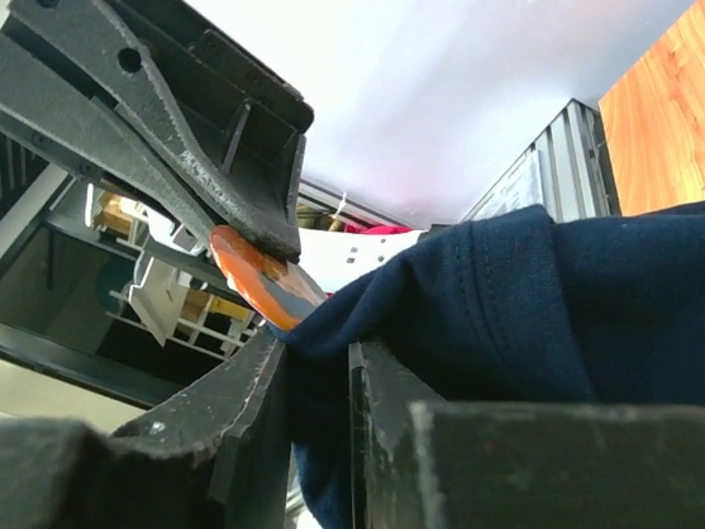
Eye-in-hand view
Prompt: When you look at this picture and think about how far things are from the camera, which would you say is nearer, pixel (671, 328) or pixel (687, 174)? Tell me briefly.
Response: Pixel (671, 328) is nearer.

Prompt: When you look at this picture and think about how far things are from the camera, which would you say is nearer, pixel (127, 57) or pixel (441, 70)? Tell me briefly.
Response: Pixel (127, 57) is nearer.

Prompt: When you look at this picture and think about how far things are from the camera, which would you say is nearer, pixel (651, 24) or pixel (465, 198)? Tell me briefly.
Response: Pixel (651, 24) is nearer.

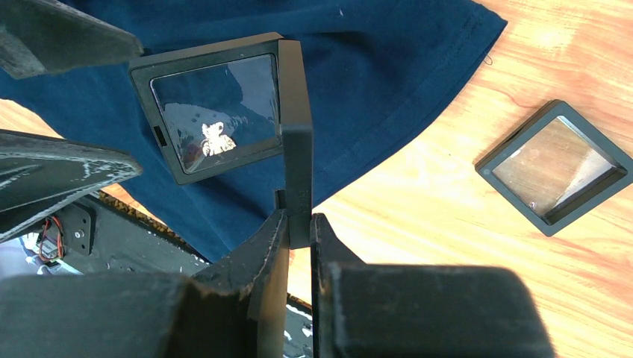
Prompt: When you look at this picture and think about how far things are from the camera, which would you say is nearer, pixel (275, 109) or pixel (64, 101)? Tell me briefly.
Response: Pixel (275, 109) is nearer.

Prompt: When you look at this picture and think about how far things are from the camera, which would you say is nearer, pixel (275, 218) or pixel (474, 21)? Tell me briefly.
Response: Pixel (275, 218) is nearer.

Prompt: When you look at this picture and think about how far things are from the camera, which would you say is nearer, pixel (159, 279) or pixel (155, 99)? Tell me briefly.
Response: Pixel (159, 279) is nearer.

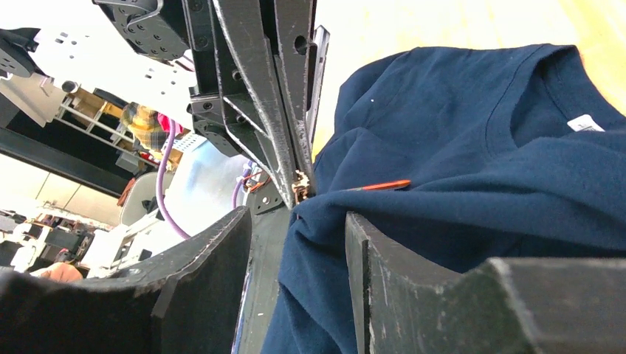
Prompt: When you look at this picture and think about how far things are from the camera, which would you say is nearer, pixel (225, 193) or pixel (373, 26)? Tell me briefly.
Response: Pixel (373, 26) is nearer.

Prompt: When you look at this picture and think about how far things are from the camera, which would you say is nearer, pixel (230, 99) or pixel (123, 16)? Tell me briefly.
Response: Pixel (230, 99) is nearer.

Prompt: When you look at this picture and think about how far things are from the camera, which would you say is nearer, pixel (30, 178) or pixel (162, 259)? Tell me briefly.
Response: Pixel (162, 259) is nearer.

